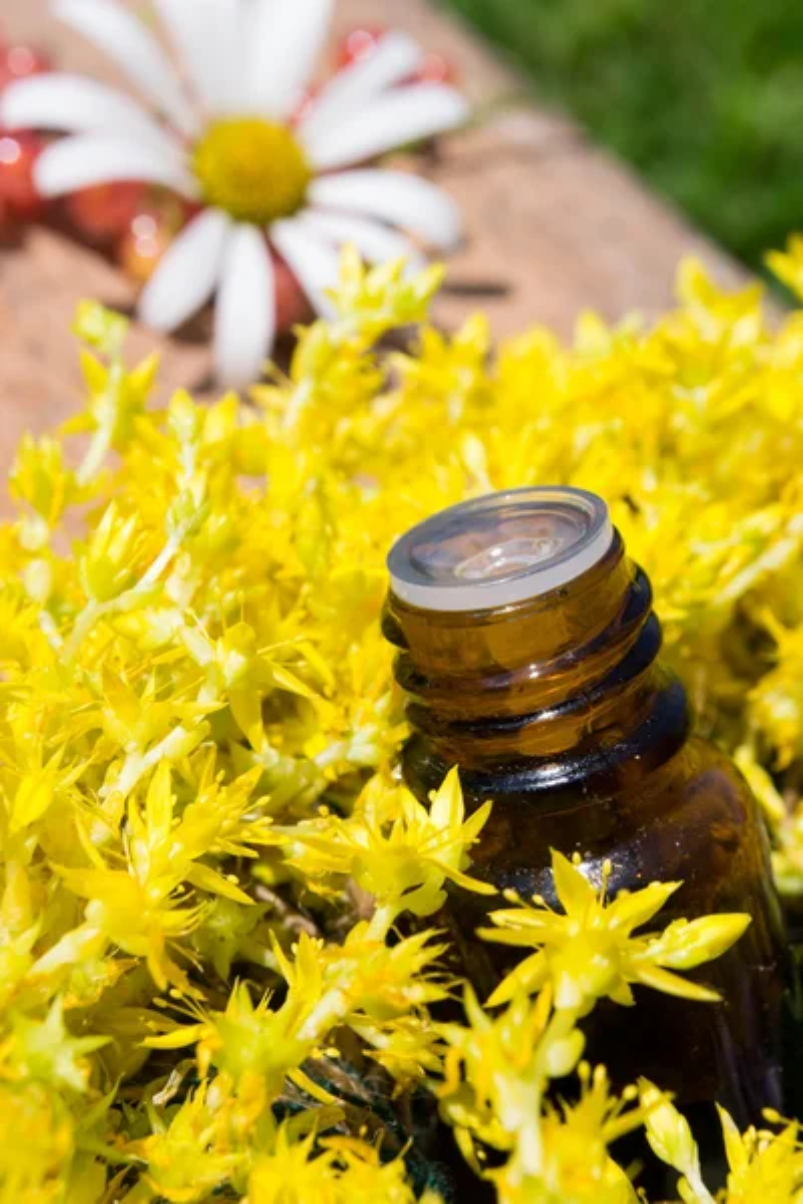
<question>how far apart the amber glass bottle @ (585, 767) and the daisy white petal @ (388, 125)
Use inches.</question>
<answer>approx. 5.1 in</answer>
<question>I want to know how far the bottle neck @ (541, 679) is from the daisy yellow center @ (251, 169). Use inches.</question>
<answer>approx. 4.7 in</answer>
<question>how far is the spot at pixel (137, 215) from the white plastic insert in bottle @ (500, 548) in real life
Use inches.</question>
<answer>approx. 4.9 in</answer>
<question>Do you think the daisy yellow center or the bottle neck is closer to the camera?</question>
<answer>the bottle neck</answer>
<question>Say how far the yellow flower @ (605, 944) is from the spot at pixel (15, 741). Use inches.</question>
<answer>approx. 1.4 in</answer>
<question>Camera distance of the amber glass bottle @ (585, 767)? Use inches.</question>
<answer>approx. 5.2 in</answer>
<question>the depth at the white plastic insert in bottle @ (500, 548)? Use inches.</question>
<answer>approx. 5.4 in</answer>
